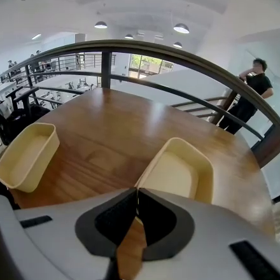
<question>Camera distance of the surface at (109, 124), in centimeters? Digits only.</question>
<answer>29</answer>
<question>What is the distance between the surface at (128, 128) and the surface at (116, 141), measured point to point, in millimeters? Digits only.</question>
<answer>64</answer>
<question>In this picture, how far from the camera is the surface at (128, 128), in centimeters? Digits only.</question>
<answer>29</answer>
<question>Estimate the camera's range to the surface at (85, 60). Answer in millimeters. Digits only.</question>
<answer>4124</answer>
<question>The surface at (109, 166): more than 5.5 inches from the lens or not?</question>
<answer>Yes</answer>
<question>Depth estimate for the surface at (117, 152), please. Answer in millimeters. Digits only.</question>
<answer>224</answer>
